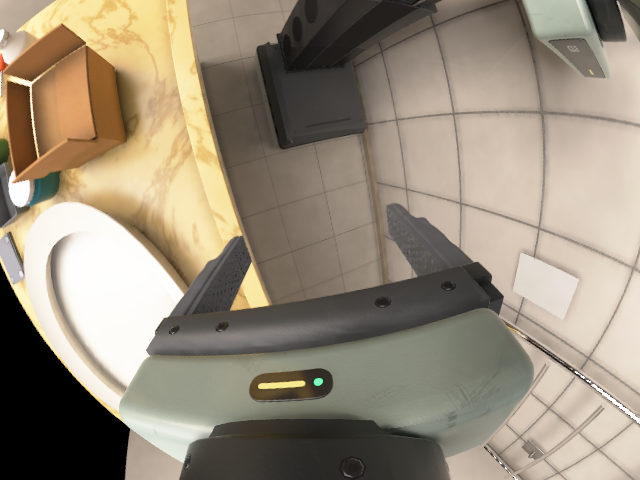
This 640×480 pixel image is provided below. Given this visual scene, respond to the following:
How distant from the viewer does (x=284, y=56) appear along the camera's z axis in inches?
35.01

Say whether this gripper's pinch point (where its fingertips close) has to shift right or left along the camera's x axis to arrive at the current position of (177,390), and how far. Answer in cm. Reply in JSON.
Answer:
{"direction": "left", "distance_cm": 3.3}

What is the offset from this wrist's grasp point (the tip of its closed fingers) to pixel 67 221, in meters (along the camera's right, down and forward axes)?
(-0.488, -0.032, 0.111)

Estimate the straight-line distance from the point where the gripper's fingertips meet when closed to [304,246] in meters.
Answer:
1.37

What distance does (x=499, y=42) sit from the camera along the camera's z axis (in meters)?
0.45

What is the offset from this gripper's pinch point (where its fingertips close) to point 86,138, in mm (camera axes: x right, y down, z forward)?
(-354, -151, 46)

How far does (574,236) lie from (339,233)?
1.32m

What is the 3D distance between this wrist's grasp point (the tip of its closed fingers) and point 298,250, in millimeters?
1367

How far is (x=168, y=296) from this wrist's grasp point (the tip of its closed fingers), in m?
0.47

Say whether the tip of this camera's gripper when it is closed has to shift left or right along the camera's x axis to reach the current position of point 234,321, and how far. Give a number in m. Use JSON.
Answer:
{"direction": "left", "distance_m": 0.024}

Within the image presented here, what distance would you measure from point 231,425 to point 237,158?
4.479ft

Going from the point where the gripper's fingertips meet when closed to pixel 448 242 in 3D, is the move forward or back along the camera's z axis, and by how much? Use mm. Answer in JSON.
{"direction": "back", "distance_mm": 78}

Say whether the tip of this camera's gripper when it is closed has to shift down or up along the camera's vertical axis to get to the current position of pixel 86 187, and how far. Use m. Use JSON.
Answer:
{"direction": "up", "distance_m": 0.107}

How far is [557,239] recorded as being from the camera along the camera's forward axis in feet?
1.76

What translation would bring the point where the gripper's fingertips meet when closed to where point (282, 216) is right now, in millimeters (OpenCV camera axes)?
(-218, -134, 1252)

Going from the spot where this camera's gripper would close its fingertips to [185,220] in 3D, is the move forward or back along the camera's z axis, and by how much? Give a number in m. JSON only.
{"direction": "forward", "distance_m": 0.272}

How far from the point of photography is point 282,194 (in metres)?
1.40

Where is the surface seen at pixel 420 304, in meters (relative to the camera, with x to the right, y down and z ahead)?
(0.028, 0.018, 0.062)

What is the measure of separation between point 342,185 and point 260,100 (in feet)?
2.34

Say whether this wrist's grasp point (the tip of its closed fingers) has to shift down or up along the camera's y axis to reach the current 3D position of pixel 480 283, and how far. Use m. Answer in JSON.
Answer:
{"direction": "down", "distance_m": 0.021}
